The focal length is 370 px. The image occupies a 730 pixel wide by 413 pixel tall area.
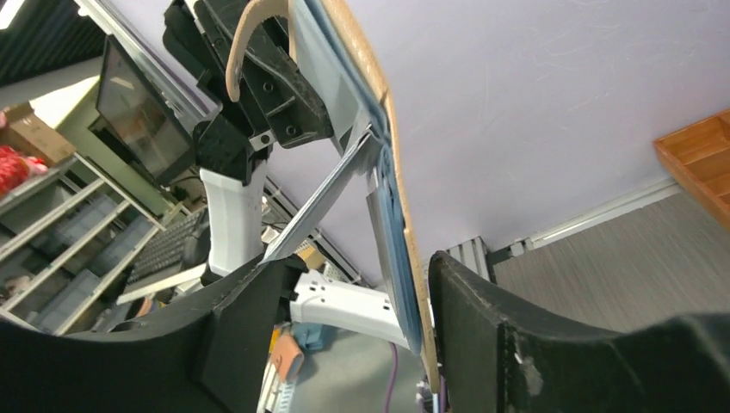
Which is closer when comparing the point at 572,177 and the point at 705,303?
the point at 705,303

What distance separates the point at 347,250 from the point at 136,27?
58.3 cm

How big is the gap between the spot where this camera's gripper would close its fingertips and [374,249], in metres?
0.70

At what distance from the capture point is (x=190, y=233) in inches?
27.97

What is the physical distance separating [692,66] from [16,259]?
4.30 meters

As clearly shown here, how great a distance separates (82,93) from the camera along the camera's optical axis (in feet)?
13.13

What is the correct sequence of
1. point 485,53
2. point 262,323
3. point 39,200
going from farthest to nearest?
1. point 39,200
2. point 485,53
3. point 262,323

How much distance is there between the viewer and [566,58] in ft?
1.89

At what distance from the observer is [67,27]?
11.710ft

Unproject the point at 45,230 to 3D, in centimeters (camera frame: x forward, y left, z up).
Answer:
(327.9, 280.7, -17.0)

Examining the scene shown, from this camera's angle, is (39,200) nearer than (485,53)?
No

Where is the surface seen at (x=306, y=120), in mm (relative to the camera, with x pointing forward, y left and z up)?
(224, 32, 54)

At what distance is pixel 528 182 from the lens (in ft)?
2.32

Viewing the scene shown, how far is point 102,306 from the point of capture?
3320 millimetres

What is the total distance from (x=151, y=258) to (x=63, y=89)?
4.31 m

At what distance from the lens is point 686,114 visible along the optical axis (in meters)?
0.60

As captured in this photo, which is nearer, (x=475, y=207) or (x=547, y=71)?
(x=547, y=71)

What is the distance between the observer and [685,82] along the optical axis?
22.55 inches

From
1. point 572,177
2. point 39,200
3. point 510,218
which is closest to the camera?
point 572,177

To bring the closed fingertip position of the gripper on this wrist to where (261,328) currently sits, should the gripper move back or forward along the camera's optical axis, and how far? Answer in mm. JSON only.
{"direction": "back", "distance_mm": 29}

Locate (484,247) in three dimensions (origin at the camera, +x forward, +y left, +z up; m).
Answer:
(0.788, -0.262, -0.077)

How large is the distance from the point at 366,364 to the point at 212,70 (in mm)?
602

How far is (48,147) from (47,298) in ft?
4.50

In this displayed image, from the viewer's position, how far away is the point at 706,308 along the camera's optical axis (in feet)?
1.46

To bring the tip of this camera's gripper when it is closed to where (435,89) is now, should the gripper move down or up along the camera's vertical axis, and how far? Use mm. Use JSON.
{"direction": "up", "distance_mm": 224}

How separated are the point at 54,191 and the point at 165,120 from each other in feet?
13.12

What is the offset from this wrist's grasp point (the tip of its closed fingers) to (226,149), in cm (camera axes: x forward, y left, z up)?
(19.9, 12.2, 7.6)
